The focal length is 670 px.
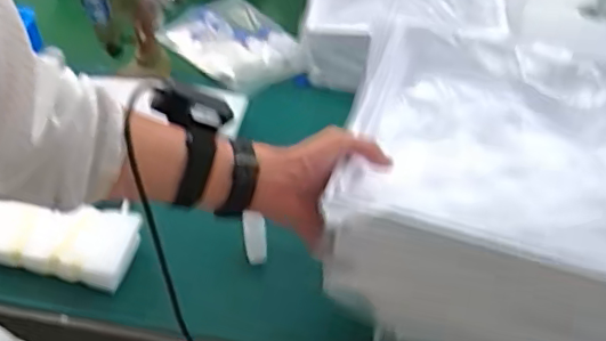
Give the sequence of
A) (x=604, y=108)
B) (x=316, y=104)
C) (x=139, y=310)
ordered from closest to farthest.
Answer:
(x=604, y=108) < (x=139, y=310) < (x=316, y=104)

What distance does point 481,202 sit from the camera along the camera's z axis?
1.884ft

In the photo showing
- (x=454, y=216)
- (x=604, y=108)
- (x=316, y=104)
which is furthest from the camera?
(x=316, y=104)

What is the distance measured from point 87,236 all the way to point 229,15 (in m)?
0.532

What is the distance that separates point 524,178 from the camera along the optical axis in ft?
1.939

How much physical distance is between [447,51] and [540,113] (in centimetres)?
14.5

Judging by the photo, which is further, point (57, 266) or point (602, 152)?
point (57, 266)

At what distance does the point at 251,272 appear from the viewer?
756 millimetres

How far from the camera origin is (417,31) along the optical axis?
0.776 meters

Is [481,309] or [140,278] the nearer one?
[481,309]

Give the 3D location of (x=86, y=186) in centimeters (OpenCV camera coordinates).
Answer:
(-16.0, 1.2, 48.3)

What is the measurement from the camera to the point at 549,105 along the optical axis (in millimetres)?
660

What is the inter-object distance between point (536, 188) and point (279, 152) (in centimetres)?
21.9

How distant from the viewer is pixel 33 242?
74.0 centimetres

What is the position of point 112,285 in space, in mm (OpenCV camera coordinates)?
(-213, 128, 740)

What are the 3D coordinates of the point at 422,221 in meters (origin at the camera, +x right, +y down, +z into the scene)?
(0.095, 0.041, 0.553)

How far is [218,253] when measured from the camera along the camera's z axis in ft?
2.481

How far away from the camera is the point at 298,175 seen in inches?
22.48

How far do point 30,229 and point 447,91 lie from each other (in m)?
0.481

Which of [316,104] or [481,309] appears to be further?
[316,104]

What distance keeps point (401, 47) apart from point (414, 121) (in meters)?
0.131

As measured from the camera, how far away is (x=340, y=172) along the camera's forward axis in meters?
0.575

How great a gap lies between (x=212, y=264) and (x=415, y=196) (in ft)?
0.942
